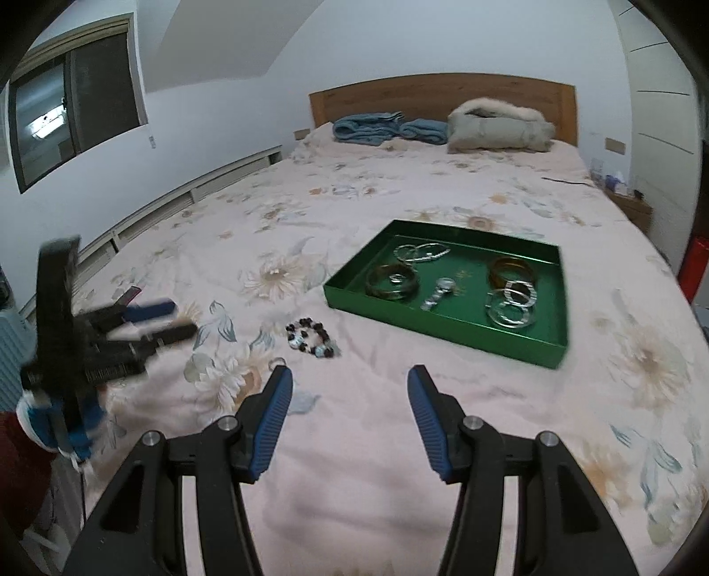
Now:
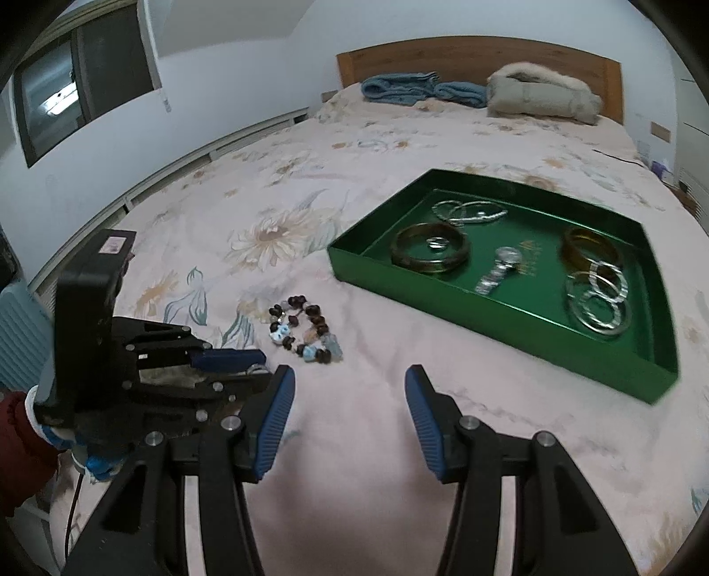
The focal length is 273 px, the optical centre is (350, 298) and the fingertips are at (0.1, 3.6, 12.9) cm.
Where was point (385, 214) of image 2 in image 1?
[361, 259]
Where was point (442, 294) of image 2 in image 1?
[400, 312]
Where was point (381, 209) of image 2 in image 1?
[358, 256]
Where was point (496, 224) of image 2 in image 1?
[440, 260]
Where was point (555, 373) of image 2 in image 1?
[475, 353]
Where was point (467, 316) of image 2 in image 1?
[416, 324]
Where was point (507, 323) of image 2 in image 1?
[443, 326]
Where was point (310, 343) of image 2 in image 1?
[319, 345]
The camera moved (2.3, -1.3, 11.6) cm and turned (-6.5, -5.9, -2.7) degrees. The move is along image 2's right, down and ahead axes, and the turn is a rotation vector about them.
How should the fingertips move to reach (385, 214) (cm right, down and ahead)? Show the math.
Same point in image 1: (361, 259)
Lens distortion: too large to triangulate
Depth ~ 28.1 cm
Right of the camera ~ 3.7 cm
Down from the camera ~ -9.0 cm
From the fingertips = (right, down, depth) - fingertips = (3.7, -9.0, 28.1) - (0.1, 3.6, 12.9) = (3.6, -12.6, 15.2) cm
Between the fingers? no
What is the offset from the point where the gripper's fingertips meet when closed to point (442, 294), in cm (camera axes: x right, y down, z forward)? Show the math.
Same point in image 1: (400, 312)
Lens distortion: too large to triangulate
Depth ~ 17.4 cm
Right of the camera ~ 6.1 cm
Down from the camera ~ -0.2 cm
From the fingertips = (right, down, depth) - fingertips = (6.1, -0.2, 17.4) - (0.1, 3.6, 12.9) = (6.0, -3.8, 4.5) cm
Between the fingers? no
